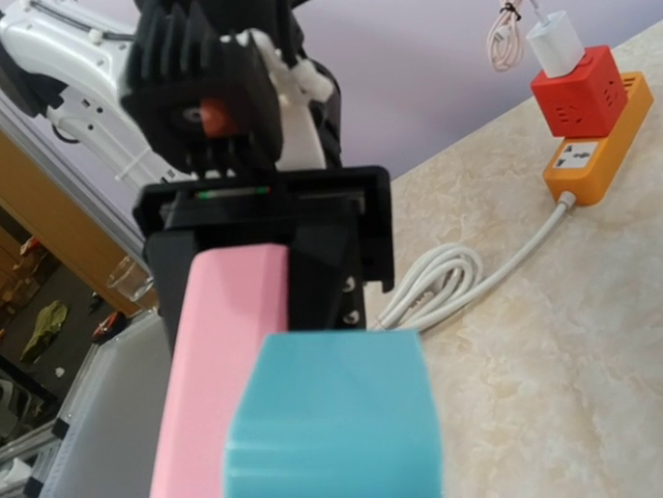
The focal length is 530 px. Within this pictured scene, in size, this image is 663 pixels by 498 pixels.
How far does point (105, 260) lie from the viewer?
6.380 ft

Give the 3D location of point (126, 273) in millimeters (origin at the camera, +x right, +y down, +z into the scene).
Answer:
(-335, 40, 856)

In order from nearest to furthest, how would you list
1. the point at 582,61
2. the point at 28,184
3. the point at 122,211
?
the point at 582,61 → the point at 122,211 → the point at 28,184

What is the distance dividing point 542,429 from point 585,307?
0.323 ft

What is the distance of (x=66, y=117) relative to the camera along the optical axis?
0.443 metres

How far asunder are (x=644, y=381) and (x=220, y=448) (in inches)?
11.02

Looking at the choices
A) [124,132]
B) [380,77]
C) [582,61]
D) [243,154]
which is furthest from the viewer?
[380,77]

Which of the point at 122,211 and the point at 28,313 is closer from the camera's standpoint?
the point at 122,211

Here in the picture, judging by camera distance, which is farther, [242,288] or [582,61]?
[582,61]

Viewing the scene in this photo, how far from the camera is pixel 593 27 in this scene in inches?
24.03

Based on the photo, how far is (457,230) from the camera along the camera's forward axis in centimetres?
52.8

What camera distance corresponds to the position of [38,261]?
19.279 feet

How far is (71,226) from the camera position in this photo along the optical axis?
6.128ft

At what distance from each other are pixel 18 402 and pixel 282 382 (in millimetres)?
3377

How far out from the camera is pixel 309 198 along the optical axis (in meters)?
0.191

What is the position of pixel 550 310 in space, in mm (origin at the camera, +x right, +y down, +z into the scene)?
(169, 46, 379)

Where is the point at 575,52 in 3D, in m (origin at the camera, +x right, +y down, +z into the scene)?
(0.214, -0.169, 0.413)

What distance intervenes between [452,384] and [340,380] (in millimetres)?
324

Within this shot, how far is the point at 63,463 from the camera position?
707 mm

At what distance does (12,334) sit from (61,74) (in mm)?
5921

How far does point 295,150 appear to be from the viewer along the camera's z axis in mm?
197

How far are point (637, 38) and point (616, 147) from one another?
236mm

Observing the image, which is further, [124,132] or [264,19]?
[124,132]
